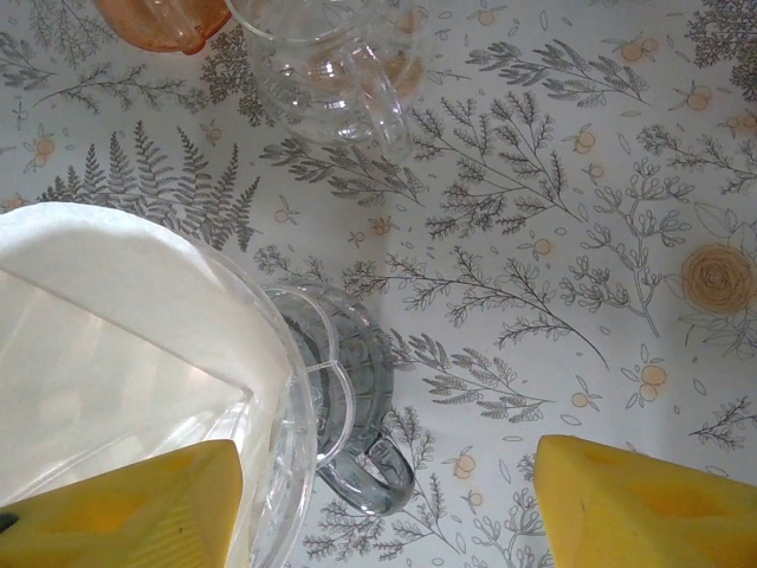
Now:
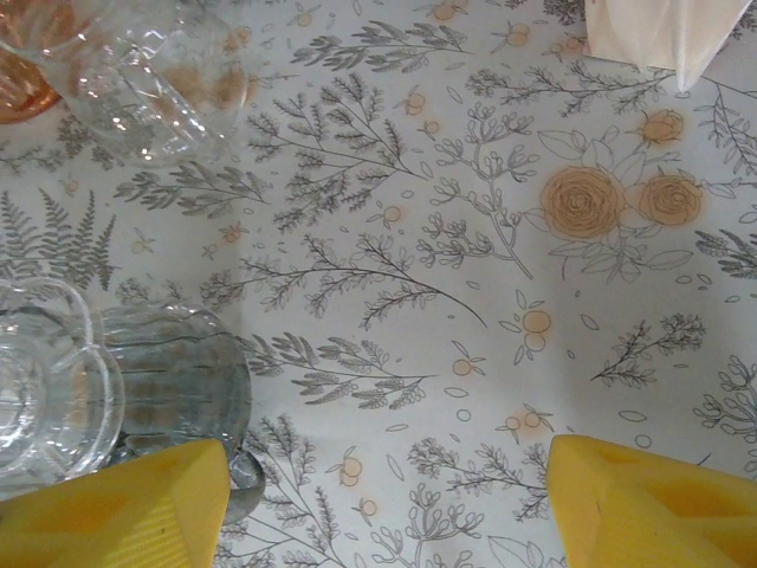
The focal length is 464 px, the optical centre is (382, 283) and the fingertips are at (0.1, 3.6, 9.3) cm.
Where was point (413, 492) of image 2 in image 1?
[516, 494]
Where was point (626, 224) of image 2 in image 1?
[753, 308]
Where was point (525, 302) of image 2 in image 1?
[648, 356]
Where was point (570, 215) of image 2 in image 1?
[705, 289]
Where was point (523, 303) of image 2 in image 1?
[645, 357]
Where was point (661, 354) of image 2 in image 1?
[753, 427]
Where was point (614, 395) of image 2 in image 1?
[705, 451]
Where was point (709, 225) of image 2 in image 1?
out of view
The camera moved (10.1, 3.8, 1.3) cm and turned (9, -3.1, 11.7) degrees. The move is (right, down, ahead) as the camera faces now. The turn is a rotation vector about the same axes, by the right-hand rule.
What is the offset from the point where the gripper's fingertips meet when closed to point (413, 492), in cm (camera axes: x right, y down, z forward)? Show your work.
Same point in image 1: (516, 494)
Lens distortion: small
Corrected for the turn = (516, 494) rotated by (-9, 3.1, -11.7) degrees = (609, 556)
Parallax in x = 609 − 413 = 196 px
Pixels from centre = 609 − 382 = 227 px
Depth = (focal length × move right − pixels from centre × move ahead) ÷ parallax = (464 × 10.1 − 227 × 1.3) ÷ 196 = (4686.4 − 295.1) ÷ 196 = 4391.3 ÷ 196 = 22.4 cm
Right of the camera = (x − centre x) × depth ÷ focal length = (413 − 382) × 22.4 ÷ 464 = 1.5 cm
Down from the camera = (y − centre y) × depth ÷ focal length = (492 − 283) × 22.4 ÷ 464 = 10.1 cm
Offset = (right, down, depth) − fingertips = (1.5, 10.1, 22.4) − (0.1, 3.6, 9.3) = (1.4, 6.5, 13.1) cm
If I closed now, would that point be between the fingertips? no
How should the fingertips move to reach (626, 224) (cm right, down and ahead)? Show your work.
Same point in image 1: (753, 308)
Lens distortion: small
Corrected for the turn = (753, 308) rotated by (-9, 3.1, -11.7) degrees = (804, 301)
Parallax in x = 804 − 626 = 178 px
Pixels from centre = 804 − 382 = 422 px
Depth = (focal length × move right − pixels from centre × move ahead) ÷ parallax = (464 × 10.1 − 422 × 1.3) ÷ 178 = (4686.4 − 548.6) ÷ 178 = 4137.8 ÷ 178 = 23.2 cm
Right of the camera ≈ 12.3 cm
Down from the camera ≈ -3.0 cm
Offset = (right, down, depth) − fingertips = (12.3, -3.0, 23.2) − (0.1, 3.6, 9.3) = (12.2, -6.6, 13.9) cm
If I closed now, would that point be between the fingertips? no
